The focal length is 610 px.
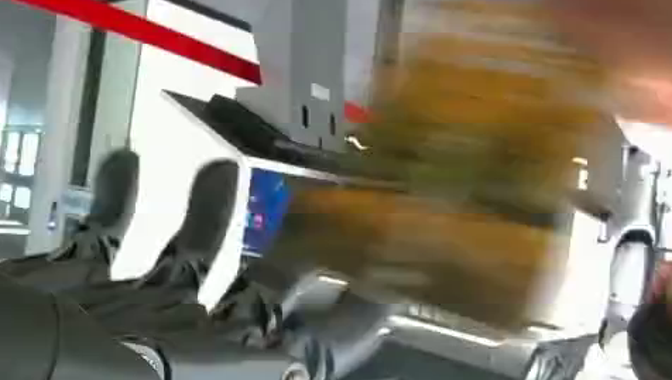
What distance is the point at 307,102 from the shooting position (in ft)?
4.305

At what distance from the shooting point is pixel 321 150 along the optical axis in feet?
4.407

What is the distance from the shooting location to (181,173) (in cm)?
355.6

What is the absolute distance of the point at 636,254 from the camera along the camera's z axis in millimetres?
1704
